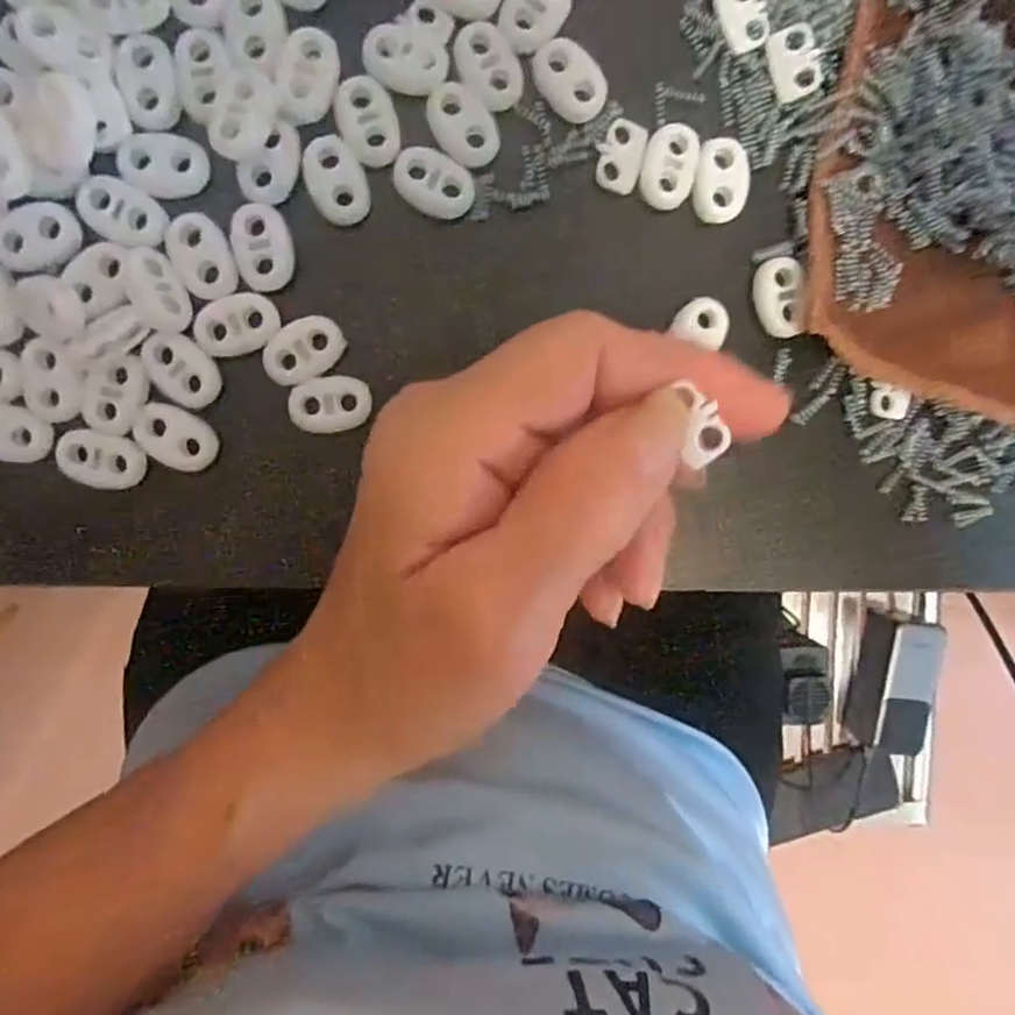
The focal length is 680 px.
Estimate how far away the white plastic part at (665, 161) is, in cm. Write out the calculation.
Edges: (679, 122), (659, 210)
Actual span ~ 2.5 cm
Span in pixels = sqrt((679 - 659)**2 + (210 - 122)**2) = 90 px
Distance from the camera = focal length * actual span / span in pixels = 680 * 2.5 / 90 = 18.9 cm
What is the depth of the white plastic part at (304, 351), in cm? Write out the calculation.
Edges: (263, 366), (343, 334)
Actual span ~ 2.4 cm
Span in pixels = sqrt((343 - 263)**2 + (366 - 334)**2) = 86 px
Distance from the camera = focal length * actual span / span in pixels = 680 * 2.4 / 86 = 19.0 cm
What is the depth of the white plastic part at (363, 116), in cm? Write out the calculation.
Edges: (351, 77), (382, 168)
Actual span ~ 2.6 cm
Span in pixels = sqrt((382 - 351)**2 + (168 - 77)**2) = 96 px
Distance from the camera = focal length * actual span / span in pixels = 680 * 2.6 / 96 = 18.4 cm
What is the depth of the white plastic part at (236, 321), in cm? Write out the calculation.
Edges: (192, 326), (281, 326)
Actual span ~ 2.4 cm
Span in pixels = 281 - 192 = 89 px
Distance from the camera = focal length * actual span / span in pixels = 680 * 2.4 / 89 = 18.3 cm
